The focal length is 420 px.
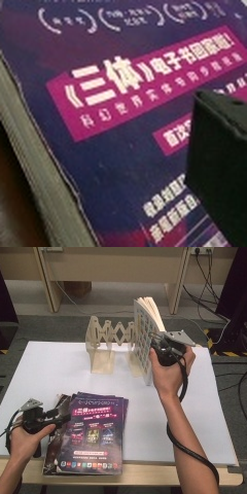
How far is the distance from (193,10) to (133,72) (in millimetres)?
75

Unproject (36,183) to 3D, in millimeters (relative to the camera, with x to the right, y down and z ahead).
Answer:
(-28, 19, 134)

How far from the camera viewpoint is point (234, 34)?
237 mm

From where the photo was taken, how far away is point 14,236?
0.13 metres

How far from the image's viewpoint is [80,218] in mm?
123

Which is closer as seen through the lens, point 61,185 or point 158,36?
point 61,185

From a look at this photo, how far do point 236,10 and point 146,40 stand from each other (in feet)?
0.28

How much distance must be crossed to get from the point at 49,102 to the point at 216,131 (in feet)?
0.22

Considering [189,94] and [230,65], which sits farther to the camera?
[230,65]

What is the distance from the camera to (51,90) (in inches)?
5.71

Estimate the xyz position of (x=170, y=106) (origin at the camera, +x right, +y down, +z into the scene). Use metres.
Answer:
(0.018, -0.007, 0.178)

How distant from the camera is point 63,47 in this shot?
0.16 metres

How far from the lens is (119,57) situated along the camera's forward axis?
17.7 centimetres

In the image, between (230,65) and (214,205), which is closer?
(214,205)

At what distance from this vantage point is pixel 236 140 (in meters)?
0.09

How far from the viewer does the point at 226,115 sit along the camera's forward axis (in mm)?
92

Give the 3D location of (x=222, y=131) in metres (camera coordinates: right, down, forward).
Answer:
(0.019, 0.001, 0.091)

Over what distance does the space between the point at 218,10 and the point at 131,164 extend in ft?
0.44

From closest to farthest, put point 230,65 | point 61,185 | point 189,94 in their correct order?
point 61,185, point 189,94, point 230,65

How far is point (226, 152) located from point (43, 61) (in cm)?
8.3

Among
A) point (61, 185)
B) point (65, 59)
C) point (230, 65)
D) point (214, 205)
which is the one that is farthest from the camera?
point (230, 65)

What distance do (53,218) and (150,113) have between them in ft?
0.19

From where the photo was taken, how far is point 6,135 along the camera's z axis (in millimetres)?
151
